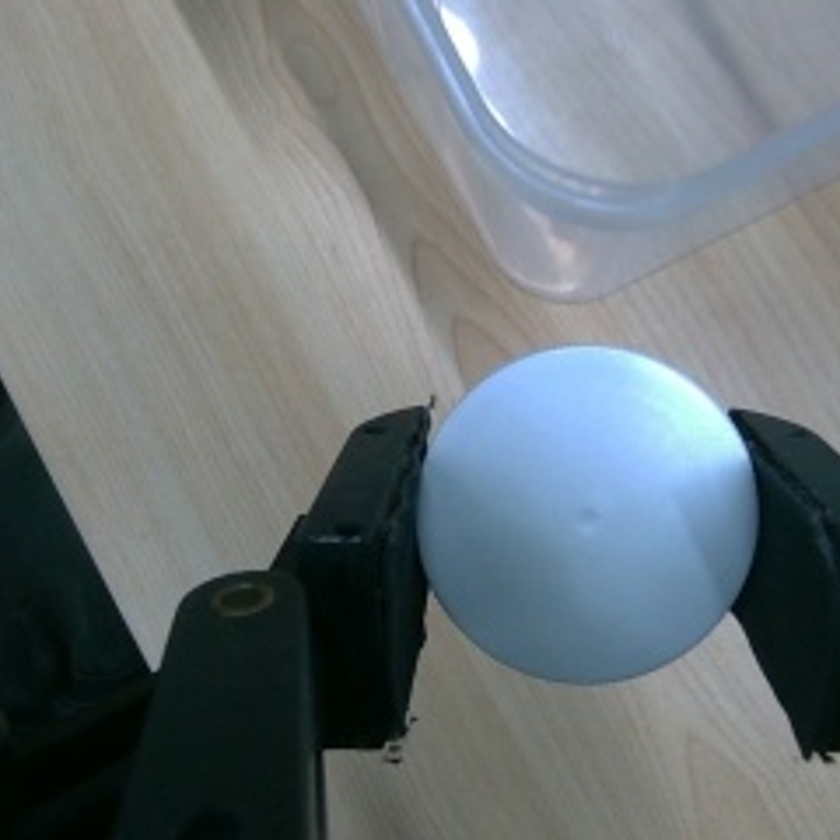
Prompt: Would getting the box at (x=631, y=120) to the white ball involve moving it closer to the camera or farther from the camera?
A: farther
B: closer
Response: B: closer

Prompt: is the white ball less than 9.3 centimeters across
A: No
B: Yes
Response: B: Yes

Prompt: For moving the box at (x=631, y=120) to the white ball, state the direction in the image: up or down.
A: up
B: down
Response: B: down

